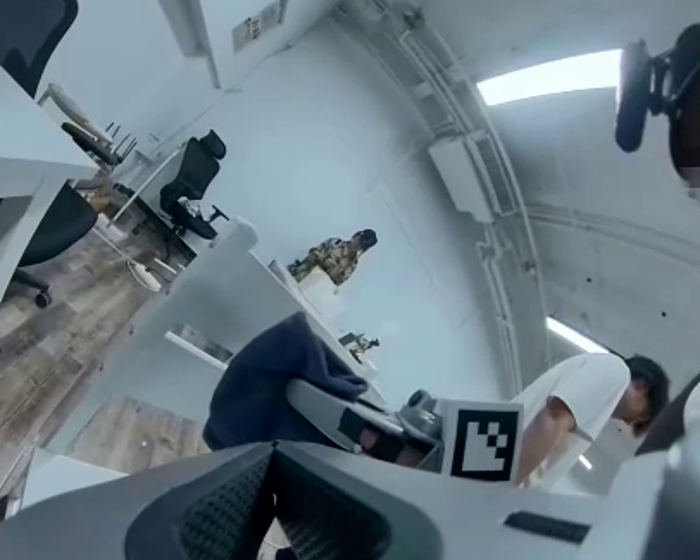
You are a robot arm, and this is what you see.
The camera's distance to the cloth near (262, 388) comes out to 20cm.
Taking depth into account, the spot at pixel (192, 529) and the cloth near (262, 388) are 16cm apart.
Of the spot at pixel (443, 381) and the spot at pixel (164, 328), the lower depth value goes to the spot at pixel (164, 328).
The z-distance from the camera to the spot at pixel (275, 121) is 241cm.
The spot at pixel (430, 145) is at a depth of 307cm.
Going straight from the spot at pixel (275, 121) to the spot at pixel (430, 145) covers 178cm.
